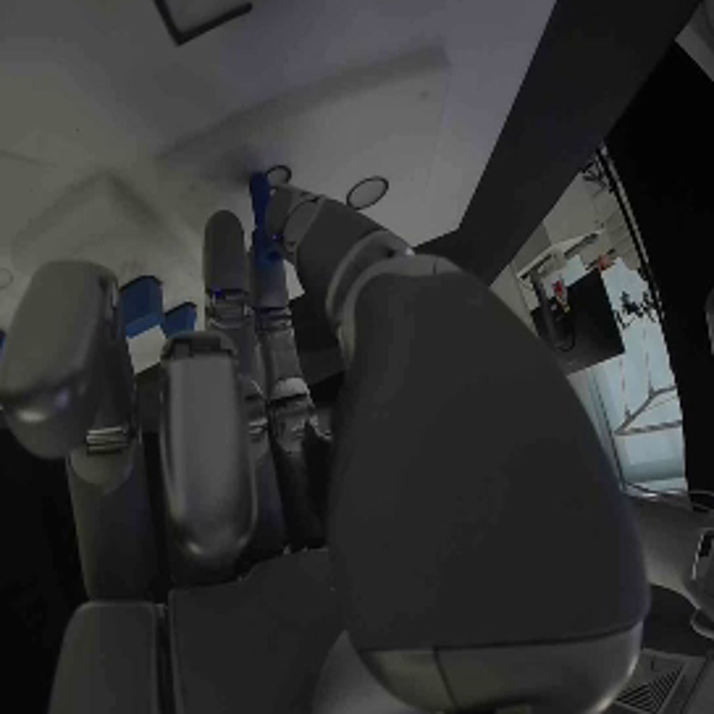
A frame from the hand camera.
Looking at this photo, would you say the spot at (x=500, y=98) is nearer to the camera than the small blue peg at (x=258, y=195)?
nope

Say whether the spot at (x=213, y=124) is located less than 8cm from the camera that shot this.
nope

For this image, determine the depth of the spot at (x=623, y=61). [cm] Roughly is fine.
roughly 14cm

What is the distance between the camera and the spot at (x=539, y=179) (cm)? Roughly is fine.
roughly 25cm

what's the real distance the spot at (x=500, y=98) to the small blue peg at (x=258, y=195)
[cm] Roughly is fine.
roughly 12cm

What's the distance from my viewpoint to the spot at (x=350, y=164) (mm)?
roughly 140mm

